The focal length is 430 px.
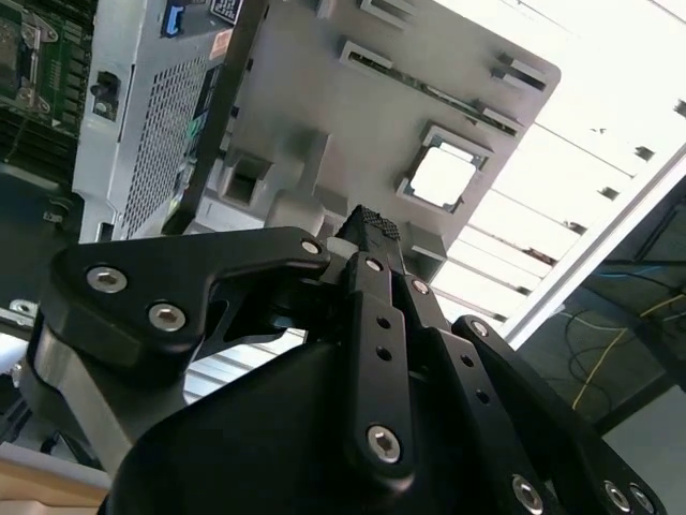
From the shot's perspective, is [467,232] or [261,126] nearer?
[261,126]

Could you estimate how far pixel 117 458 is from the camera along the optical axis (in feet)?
0.210

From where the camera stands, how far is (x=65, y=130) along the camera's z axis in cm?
33.9

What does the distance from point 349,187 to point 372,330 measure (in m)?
0.288

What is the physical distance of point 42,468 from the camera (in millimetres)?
863

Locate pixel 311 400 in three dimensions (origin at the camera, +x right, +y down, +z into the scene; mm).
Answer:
(-5, 26, 76)

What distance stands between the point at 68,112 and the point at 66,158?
0.040 meters

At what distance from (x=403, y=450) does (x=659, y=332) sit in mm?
1681

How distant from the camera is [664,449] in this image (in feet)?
4.936

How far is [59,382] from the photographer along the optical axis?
0.249 feet

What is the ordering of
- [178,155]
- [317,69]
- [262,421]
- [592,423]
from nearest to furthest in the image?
[262,421], [178,155], [317,69], [592,423]

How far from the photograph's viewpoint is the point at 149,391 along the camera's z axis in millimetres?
71

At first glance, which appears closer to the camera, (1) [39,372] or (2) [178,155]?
(1) [39,372]

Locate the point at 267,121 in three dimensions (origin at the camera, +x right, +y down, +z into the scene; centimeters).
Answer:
(-6.0, -10.7, 34.2)

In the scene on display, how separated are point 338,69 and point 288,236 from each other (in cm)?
24.3

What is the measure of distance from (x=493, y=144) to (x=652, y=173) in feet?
0.465

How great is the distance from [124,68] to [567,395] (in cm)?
191.2

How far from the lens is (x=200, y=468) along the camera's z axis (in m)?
0.057

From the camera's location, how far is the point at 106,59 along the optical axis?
0.169 m

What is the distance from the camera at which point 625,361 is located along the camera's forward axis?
1549 millimetres

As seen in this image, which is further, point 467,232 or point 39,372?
point 467,232

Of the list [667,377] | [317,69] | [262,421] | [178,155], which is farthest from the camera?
[667,377]

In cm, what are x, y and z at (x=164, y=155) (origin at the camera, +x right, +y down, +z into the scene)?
(-11.2, -6.3, 26.8)
